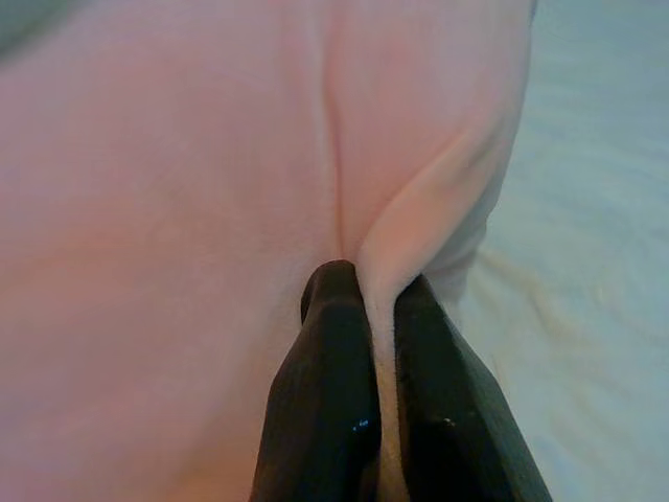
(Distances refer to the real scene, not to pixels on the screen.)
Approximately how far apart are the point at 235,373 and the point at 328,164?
0.176ft

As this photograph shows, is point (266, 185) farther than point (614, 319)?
No

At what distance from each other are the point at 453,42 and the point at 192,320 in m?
0.09

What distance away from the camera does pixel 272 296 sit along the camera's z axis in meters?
0.10

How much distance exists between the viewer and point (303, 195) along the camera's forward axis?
105 mm

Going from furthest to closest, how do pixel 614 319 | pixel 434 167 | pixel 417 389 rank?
1. pixel 614 319
2. pixel 434 167
3. pixel 417 389

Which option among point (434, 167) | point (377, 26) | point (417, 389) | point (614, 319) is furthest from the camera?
point (614, 319)

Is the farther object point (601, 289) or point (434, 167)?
point (601, 289)

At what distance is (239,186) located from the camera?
0.11m

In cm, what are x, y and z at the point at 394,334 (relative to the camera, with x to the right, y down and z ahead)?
(1.0, 1.4, 6.8)

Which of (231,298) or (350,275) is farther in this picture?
(231,298)

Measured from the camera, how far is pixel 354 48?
11.2 cm

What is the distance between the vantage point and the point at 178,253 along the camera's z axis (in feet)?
0.35

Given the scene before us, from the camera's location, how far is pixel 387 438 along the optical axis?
62 millimetres

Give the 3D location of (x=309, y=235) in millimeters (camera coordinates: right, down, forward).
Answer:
(-5, -2, 102)

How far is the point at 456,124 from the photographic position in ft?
0.31

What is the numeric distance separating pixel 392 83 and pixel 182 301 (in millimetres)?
74

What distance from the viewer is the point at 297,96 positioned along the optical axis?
113 millimetres

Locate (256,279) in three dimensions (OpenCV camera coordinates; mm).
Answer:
(-18, 8, 102)

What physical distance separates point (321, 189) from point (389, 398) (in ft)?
0.18

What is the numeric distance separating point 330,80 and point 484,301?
7.85 inches

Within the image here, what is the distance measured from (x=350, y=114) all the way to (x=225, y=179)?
3.6 cm

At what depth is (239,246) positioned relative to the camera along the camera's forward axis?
0.344ft
